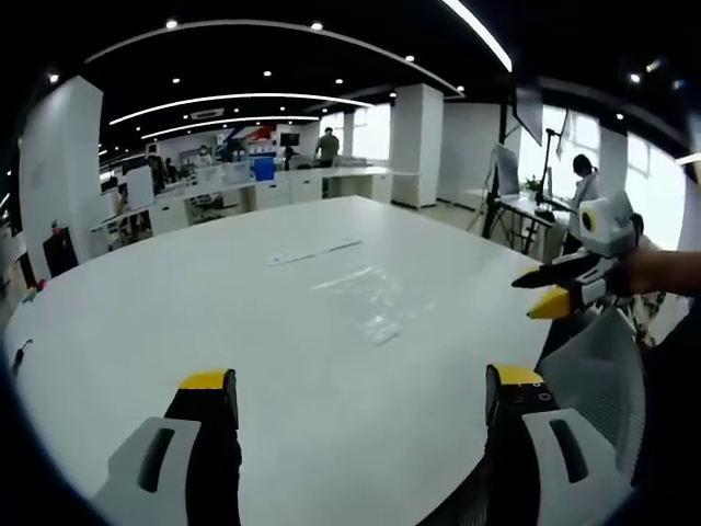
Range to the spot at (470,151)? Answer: That's 165.2in.
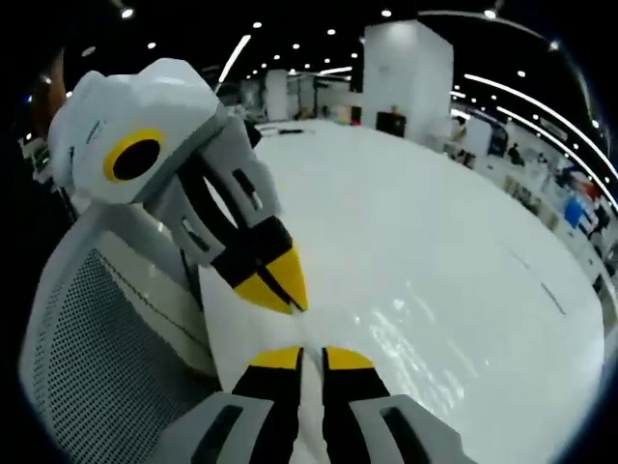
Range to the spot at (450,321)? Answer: That's 6.9in.
